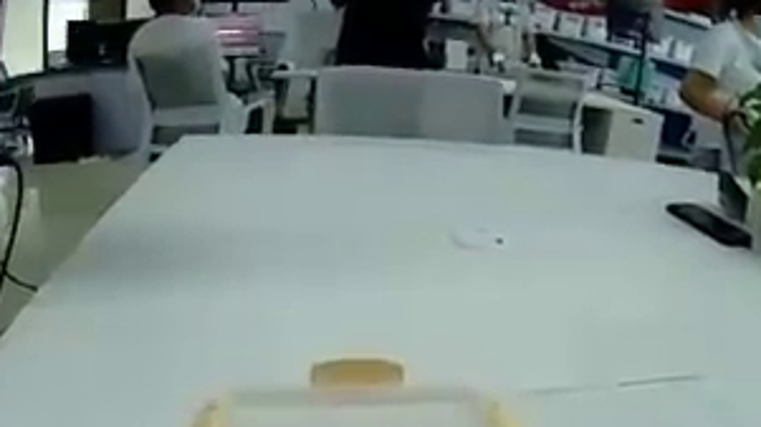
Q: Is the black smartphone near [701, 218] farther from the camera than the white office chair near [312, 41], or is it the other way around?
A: The white office chair is further.
